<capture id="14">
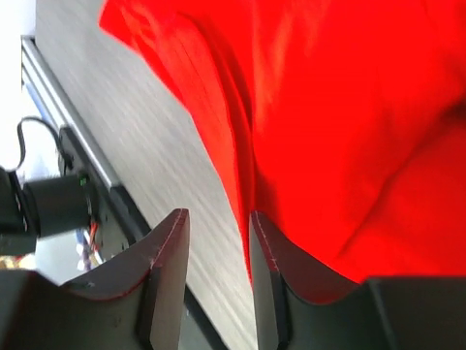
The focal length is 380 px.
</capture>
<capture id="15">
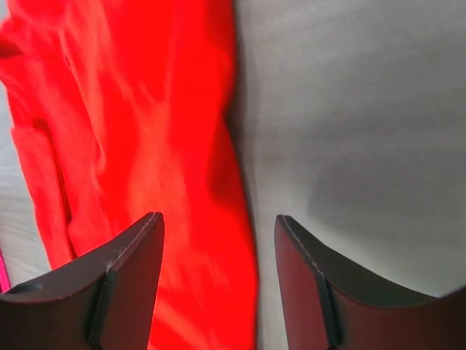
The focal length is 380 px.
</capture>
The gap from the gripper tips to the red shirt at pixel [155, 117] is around 58 mm.
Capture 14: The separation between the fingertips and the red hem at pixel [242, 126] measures 57 mm.
